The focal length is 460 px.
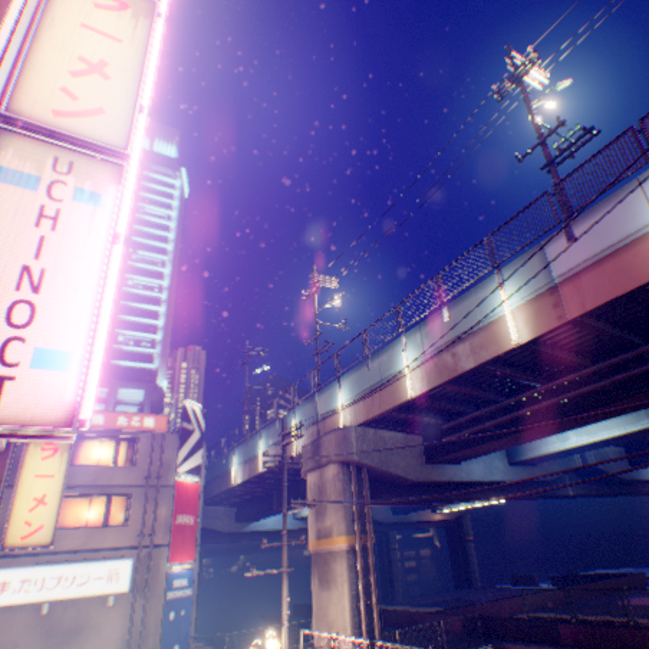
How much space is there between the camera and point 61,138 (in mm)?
5875

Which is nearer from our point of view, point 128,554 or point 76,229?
point 76,229

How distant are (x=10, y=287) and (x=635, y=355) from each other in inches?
575

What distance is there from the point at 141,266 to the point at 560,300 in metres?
59.2

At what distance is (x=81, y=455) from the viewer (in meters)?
26.0

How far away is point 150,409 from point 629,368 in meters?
52.0

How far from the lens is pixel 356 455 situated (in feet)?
62.4

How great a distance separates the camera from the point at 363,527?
1842 cm

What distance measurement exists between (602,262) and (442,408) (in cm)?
976

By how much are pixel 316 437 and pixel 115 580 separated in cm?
1205

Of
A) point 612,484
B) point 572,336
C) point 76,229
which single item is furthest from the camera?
point 612,484

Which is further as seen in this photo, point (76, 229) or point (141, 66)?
point (141, 66)

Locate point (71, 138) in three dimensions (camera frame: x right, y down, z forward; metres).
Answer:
(-3.05, -2.27, 5.84)

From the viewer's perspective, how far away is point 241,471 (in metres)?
31.6

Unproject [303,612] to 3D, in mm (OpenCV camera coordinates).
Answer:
(-1526, 23437, 38143)

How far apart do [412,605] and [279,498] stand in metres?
15.7

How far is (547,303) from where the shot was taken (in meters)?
12.1

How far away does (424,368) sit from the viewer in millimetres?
16364

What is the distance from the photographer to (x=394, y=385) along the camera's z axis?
702 inches

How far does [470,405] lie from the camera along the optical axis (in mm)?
18304

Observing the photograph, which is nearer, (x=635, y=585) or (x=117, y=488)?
(x=117, y=488)

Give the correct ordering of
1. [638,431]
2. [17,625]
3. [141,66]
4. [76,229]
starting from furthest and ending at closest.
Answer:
[17,625], [638,431], [141,66], [76,229]

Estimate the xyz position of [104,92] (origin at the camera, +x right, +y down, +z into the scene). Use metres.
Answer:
(-2.90, -3.09, 6.33)
